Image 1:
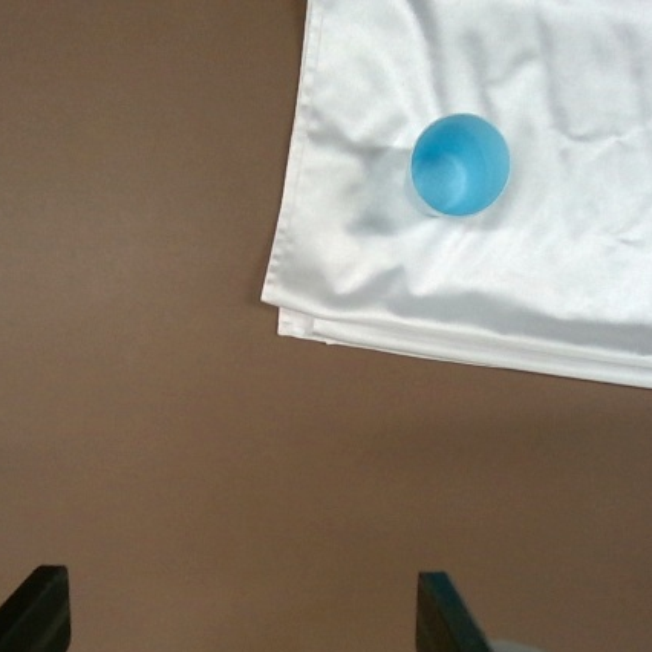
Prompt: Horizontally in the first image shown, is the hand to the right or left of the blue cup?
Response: left

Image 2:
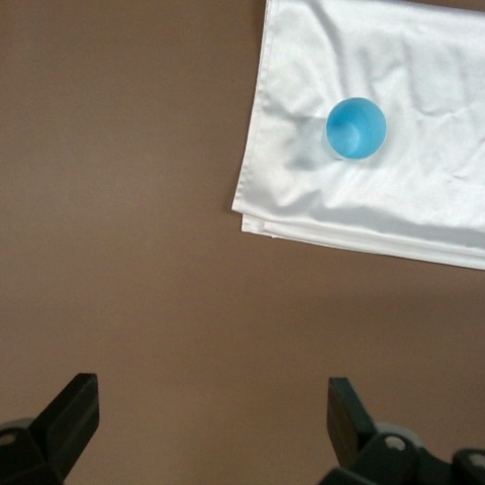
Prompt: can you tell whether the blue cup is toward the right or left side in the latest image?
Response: right

